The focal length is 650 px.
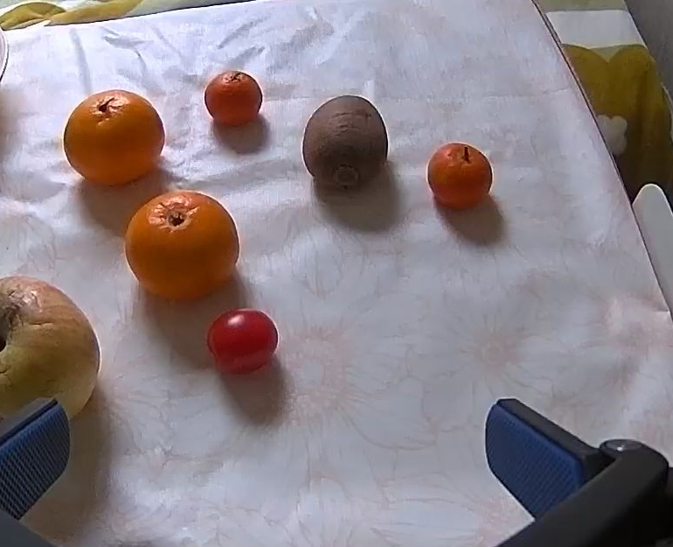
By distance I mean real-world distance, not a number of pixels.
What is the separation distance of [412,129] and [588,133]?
0.123 metres

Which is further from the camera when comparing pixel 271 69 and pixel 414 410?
pixel 271 69

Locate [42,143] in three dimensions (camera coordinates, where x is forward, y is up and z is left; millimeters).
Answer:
(396, 87, 194)

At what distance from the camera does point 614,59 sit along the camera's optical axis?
719mm

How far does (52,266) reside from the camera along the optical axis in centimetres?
34.4

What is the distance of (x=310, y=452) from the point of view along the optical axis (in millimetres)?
297

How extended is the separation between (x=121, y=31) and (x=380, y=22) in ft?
0.672

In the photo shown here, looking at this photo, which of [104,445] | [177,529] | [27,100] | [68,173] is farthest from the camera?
[27,100]

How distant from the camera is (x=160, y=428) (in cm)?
29.8

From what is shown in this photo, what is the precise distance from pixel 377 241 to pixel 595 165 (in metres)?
0.160

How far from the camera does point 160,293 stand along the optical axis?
0.324 m

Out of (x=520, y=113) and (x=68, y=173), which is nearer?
(x=68, y=173)

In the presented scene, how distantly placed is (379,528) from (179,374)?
12.3 cm

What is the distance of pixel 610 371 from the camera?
0.320 m

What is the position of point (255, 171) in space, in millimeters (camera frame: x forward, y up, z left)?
(392, 63, 49)

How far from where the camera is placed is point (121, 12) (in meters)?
0.754

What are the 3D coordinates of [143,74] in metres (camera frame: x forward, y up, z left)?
(0.437, 0.142, 0.136)

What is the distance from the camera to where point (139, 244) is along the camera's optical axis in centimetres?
31.4

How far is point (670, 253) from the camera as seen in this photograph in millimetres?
339

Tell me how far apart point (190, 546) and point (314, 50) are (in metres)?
0.349

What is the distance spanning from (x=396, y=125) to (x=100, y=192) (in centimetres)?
19.4

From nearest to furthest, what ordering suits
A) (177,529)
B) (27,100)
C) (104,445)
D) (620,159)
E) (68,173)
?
1. (177,529)
2. (104,445)
3. (68,173)
4. (27,100)
5. (620,159)
